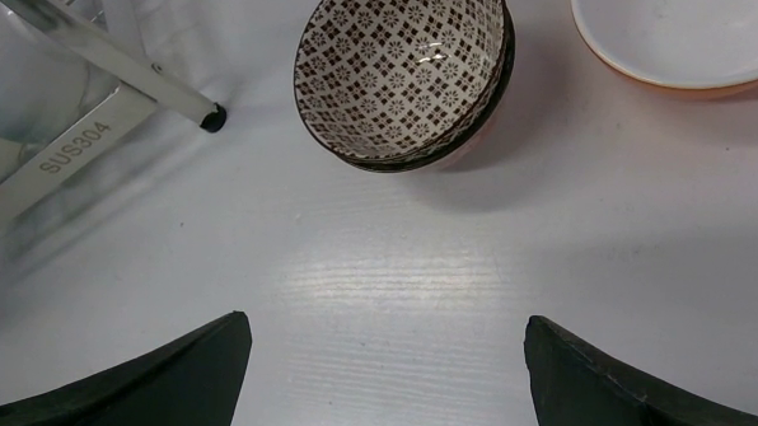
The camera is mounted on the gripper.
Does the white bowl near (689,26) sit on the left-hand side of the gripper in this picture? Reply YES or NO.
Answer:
NO
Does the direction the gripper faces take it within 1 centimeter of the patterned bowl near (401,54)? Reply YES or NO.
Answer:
NO
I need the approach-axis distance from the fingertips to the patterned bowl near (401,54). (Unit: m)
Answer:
0.206
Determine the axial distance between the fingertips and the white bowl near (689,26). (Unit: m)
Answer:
0.180
